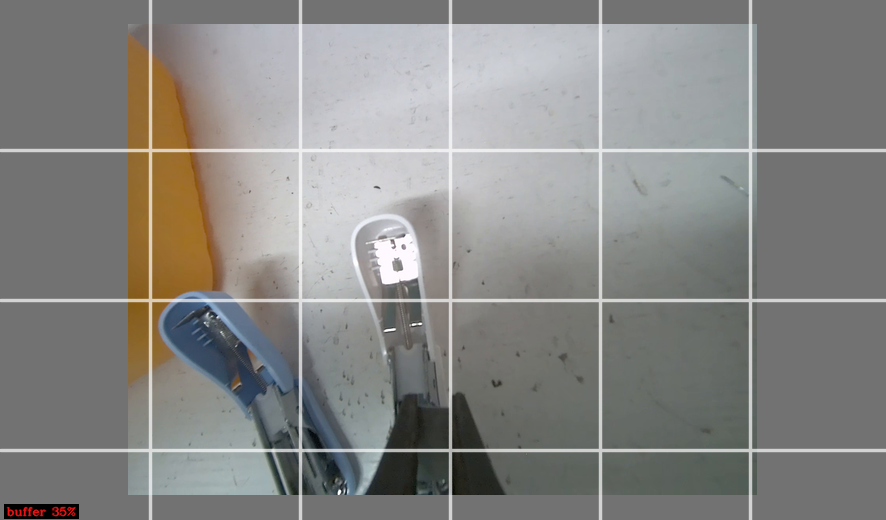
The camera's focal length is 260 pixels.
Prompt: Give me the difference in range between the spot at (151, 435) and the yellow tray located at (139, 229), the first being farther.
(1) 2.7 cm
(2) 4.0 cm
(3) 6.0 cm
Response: 1

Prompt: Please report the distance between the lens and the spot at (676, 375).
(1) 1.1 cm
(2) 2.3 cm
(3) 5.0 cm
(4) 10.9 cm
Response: 4

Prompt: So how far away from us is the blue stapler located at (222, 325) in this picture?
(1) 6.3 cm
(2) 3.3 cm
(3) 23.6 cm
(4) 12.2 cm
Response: 4

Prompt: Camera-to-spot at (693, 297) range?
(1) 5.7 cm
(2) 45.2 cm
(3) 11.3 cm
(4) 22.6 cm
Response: 3

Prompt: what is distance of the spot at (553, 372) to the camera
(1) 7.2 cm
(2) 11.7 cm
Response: 2

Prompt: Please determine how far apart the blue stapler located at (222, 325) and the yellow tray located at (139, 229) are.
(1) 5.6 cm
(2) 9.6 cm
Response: 1

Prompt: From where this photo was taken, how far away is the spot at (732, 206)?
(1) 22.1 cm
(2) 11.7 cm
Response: 2

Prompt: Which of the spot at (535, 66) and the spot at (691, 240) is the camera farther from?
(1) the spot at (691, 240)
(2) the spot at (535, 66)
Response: 2

